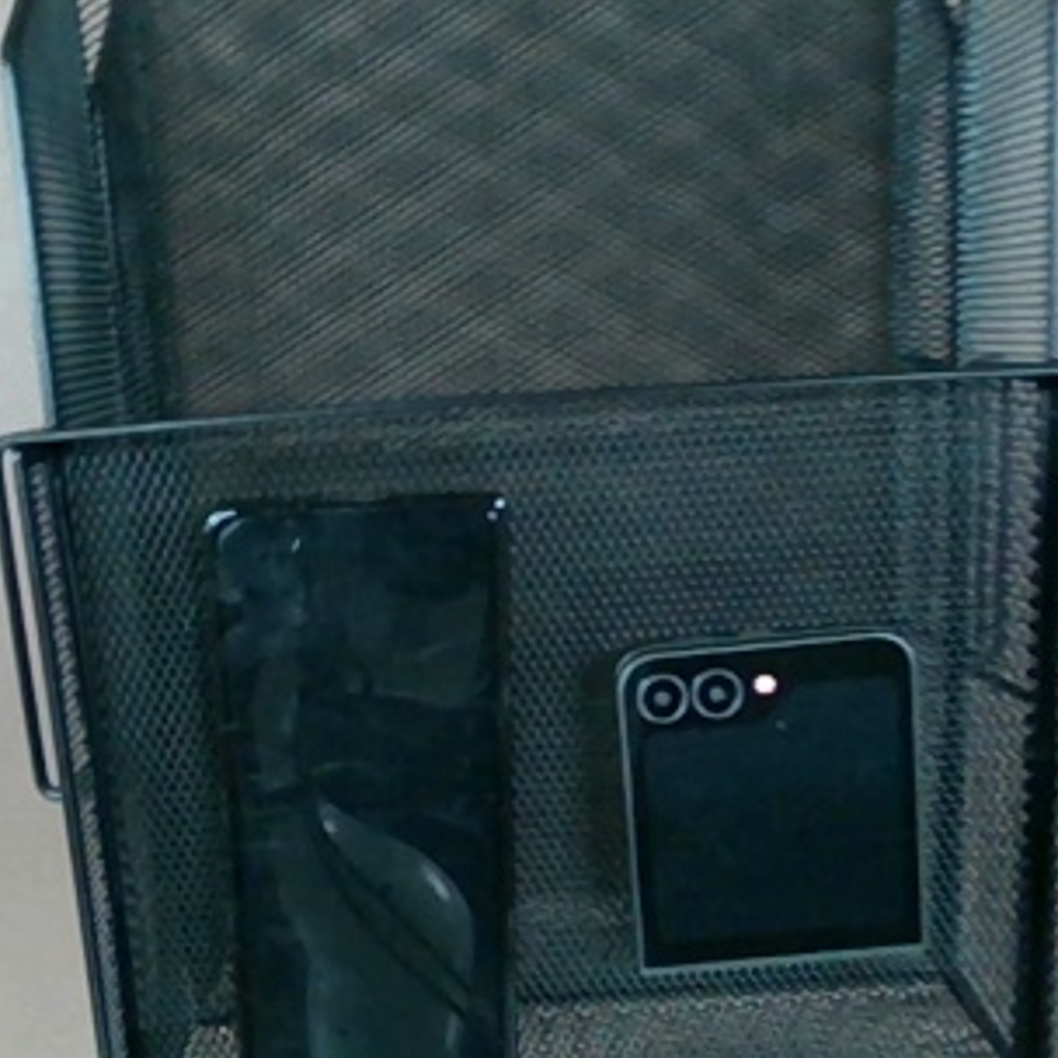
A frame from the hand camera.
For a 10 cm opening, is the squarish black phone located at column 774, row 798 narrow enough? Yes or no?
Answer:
yes
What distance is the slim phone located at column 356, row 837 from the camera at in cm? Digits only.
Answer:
33.9
